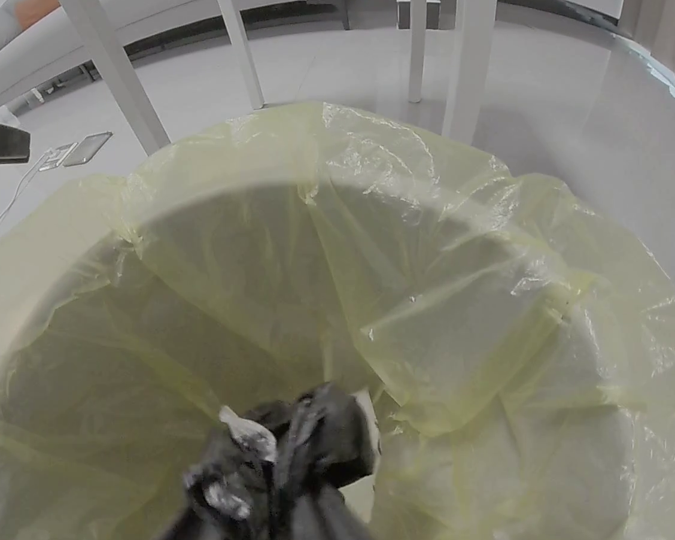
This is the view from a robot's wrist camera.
farther one between point x=118, y=137 and point x=87, y=290 - point x=118, y=137
distant one of point x=245, y=172, point x=500, y=136 - point x=500, y=136
range point x=245, y=172 to point x=500, y=136 - 581 mm
